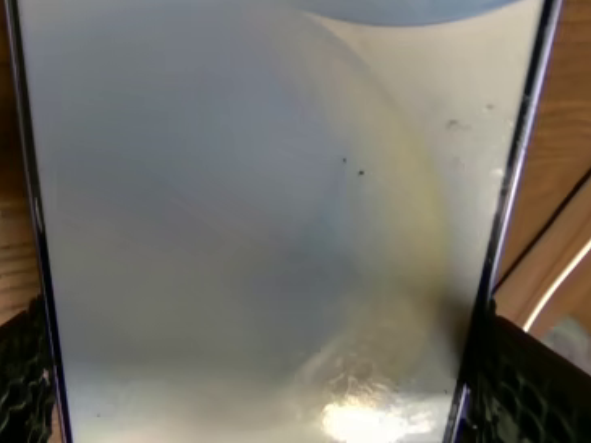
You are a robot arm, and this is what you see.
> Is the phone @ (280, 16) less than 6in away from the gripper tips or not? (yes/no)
yes
